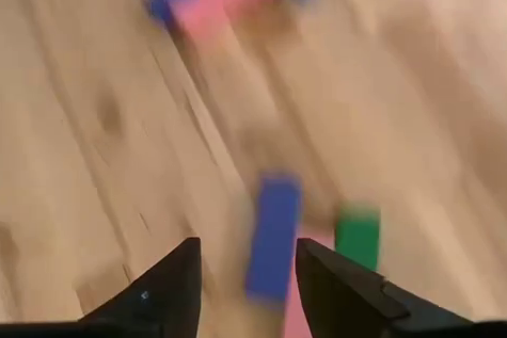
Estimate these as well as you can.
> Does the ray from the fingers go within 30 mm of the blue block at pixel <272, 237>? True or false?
false
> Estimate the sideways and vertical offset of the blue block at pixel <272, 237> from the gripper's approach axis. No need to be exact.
Right by 18 mm; down by 42 mm.
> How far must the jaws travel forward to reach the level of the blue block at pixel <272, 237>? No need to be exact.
Roughly 89 mm.
